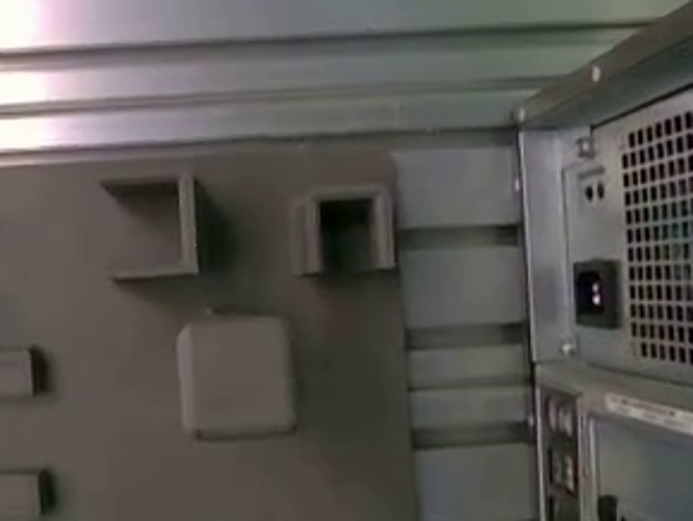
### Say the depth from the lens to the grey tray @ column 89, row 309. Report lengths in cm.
About 36 cm

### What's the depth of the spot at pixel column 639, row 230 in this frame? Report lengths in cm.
About 32 cm

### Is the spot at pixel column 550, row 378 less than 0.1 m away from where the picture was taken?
No

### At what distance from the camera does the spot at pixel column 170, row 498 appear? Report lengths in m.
About 0.36 m

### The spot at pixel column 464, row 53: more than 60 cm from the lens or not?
No

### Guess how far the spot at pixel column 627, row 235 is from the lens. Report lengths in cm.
About 33 cm

